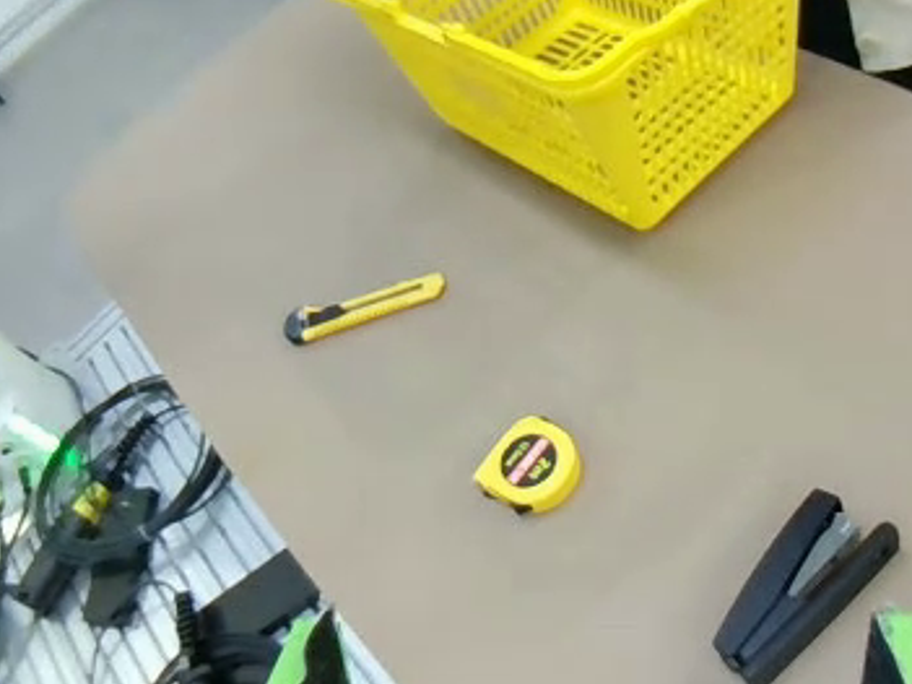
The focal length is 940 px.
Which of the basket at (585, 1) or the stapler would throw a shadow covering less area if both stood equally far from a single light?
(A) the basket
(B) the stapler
(B) the stapler
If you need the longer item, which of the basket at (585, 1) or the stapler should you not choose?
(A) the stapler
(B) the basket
(A) the stapler
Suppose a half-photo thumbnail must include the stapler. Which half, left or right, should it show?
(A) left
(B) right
(B) right
